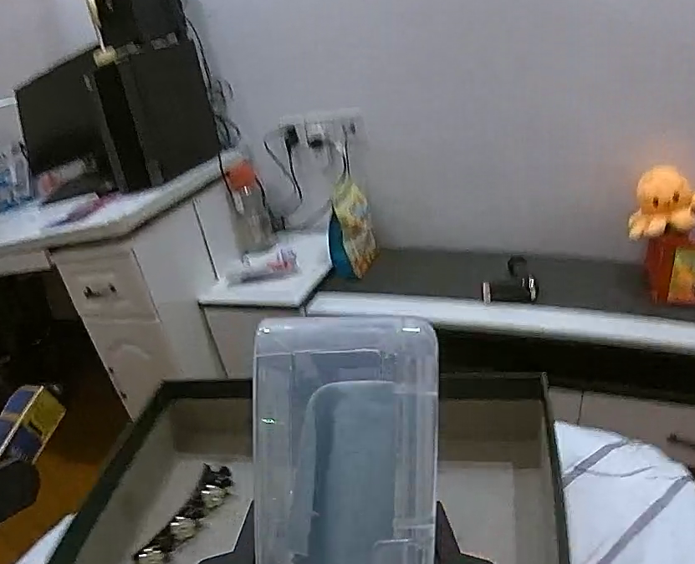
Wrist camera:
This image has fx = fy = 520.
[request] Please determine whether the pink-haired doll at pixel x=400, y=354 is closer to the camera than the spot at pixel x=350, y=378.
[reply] There isn't a pink-haired doll in this view.
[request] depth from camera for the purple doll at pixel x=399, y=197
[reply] No purple doll in view, so I can't say.
[request] Let me know the depth of the spot at pixel x=242, y=304.
[reply] 124 cm
[request] How much extra distance from the camera does the spot at pixel x=390, y=173 have compared with the blue box at pixel x=31, y=419?
[reply] 121 cm
[request] am i right that the spot at pixel x=132, y=94 is further from camera than the striped cloth
[reply] Yes
[request] For the spot at pixel x=488, y=541 and the spot at pixel x=20, y=278, which is farther from the camera?
[reply] The spot at pixel x=20, y=278
